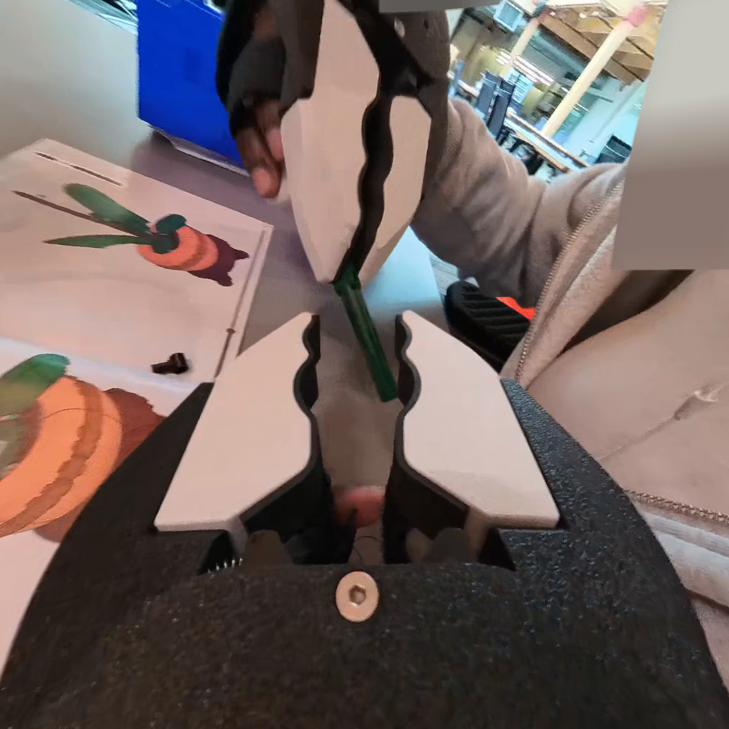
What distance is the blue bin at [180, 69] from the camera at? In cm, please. It's 29.0 cm away.
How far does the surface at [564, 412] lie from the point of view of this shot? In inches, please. Estimated at 8.2 in.
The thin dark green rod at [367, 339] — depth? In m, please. The depth is 0.129 m.
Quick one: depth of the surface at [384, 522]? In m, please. Roughly 0.184 m from the viewpoint.
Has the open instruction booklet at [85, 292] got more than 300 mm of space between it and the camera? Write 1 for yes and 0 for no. 0
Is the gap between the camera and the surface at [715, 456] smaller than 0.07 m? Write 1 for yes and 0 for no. 0
